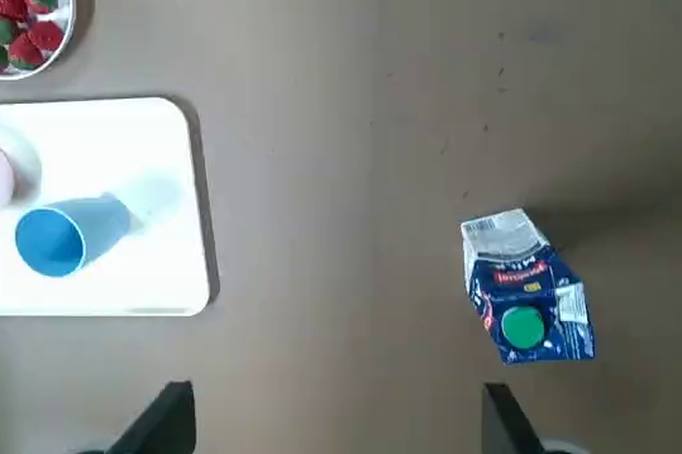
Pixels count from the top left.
Input: How far forward until the jaws are level with the blue Pascual milk carton at (525,294)?
Output: 0.221 metres
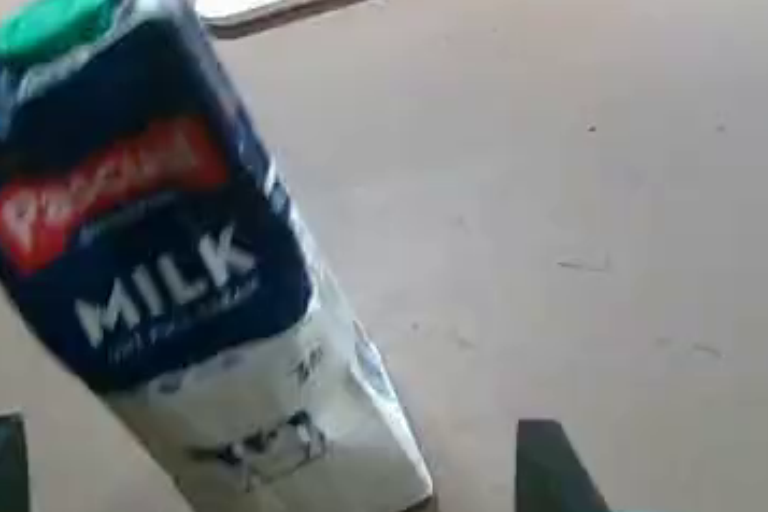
Input: How far forward until the jaws are level with the green cap at (69,18)?
Output: 0.047 metres
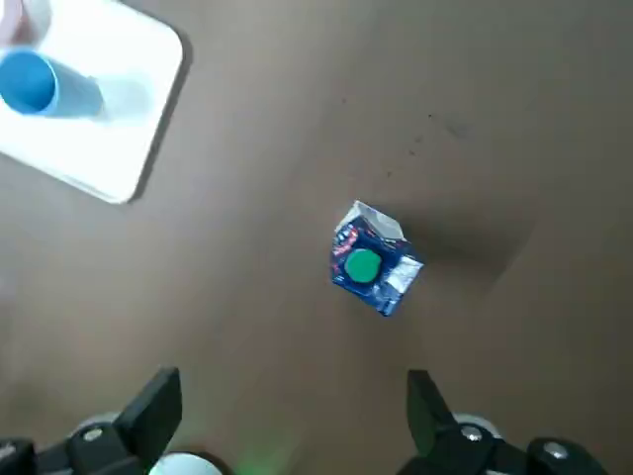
Input: How far forward until the jaws are level with the green cap at (363,261)?
Output: 0.234 metres
